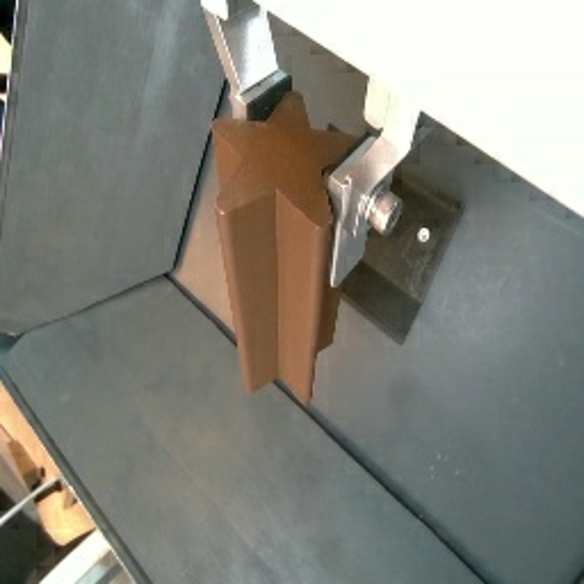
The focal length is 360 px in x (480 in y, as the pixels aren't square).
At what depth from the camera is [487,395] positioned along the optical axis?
1.093ft

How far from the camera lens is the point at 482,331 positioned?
1.082ft

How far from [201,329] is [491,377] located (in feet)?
1.079

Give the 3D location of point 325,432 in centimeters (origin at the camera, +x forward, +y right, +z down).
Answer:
(40.4, 4.5, 12.0)

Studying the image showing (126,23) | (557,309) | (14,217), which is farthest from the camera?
(14,217)

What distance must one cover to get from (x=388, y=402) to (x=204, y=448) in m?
0.208

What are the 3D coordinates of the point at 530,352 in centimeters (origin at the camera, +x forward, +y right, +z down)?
(31.4, 21.8, 4.1)

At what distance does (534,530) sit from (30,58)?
611mm

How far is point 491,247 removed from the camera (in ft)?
1.050

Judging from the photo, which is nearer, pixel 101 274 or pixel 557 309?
pixel 557 309

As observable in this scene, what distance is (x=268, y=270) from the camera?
134 millimetres

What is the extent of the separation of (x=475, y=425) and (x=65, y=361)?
48.1cm

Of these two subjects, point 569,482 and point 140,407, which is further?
point 140,407

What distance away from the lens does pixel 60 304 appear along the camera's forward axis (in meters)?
0.467

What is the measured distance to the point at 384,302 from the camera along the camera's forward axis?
345 mm

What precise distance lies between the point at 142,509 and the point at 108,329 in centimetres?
18.3

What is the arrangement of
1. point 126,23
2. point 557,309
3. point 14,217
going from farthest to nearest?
point 14,217 → point 126,23 → point 557,309

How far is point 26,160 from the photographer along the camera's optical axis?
402 mm

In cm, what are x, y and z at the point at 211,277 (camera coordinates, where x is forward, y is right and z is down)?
(46.7, -9.7, -1.4)

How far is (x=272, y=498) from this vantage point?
37.7cm

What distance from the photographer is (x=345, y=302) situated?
1.154 feet

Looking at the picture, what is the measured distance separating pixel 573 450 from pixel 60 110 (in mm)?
570
